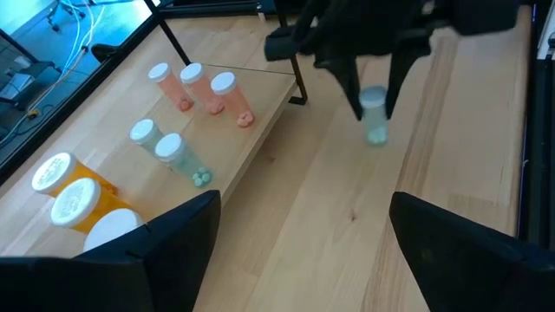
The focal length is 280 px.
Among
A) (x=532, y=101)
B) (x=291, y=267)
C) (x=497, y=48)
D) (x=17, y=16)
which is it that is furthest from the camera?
(x=17, y=16)

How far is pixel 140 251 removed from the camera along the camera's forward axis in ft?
0.20

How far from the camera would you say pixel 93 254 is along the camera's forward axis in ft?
0.20

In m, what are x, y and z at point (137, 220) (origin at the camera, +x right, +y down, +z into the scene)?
(-0.106, 0.046, 0.208)

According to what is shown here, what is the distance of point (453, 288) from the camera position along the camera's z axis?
0.07 metres

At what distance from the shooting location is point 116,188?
0.33m

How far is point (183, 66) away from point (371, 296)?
49.4cm

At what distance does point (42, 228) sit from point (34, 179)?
176mm

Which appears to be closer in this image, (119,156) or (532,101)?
(532,101)

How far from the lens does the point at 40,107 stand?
2.52 meters

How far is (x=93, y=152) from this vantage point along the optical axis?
46.4 cm

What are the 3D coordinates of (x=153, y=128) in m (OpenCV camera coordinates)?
(-0.125, -0.029, 0.275)

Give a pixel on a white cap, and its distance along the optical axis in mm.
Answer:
(374,97), 263 mm

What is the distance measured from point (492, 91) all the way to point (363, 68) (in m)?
0.15

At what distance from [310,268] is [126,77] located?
54.0cm

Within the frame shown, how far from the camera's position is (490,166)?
0.27 m

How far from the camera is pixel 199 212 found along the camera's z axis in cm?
8.6

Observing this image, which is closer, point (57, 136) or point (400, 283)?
point (400, 283)
